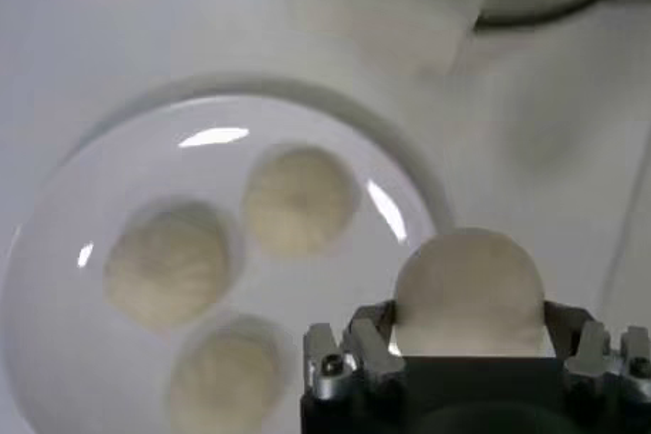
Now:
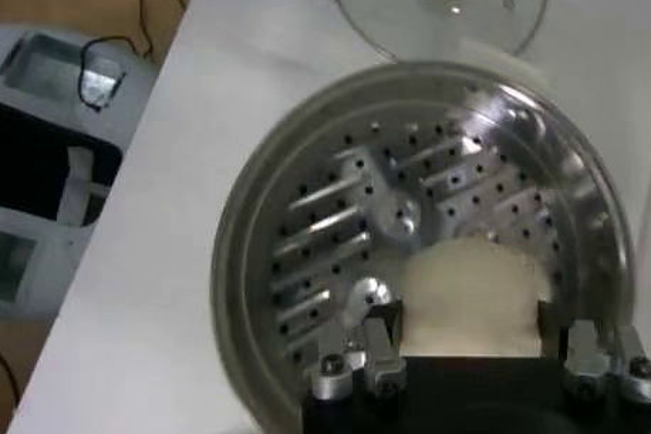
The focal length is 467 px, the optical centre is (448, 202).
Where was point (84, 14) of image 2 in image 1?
out of view
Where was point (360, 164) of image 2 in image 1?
out of view
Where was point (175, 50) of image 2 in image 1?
out of view
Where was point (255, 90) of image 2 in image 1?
out of view
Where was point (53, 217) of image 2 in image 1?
out of view
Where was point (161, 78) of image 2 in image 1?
out of view
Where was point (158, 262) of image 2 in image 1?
out of view
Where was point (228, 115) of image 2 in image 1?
out of view
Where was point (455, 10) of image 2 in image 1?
out of view
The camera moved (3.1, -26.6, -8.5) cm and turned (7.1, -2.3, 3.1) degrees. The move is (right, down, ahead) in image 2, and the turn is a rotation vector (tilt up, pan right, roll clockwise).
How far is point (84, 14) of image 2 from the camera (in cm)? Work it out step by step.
Match in image 1: out of view, so can't triangulate
Depth ≈ 117.0 cm
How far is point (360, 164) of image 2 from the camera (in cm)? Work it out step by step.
Match in image 1: out of view, so can't triangulate
Depth ≈ 38.6 cm
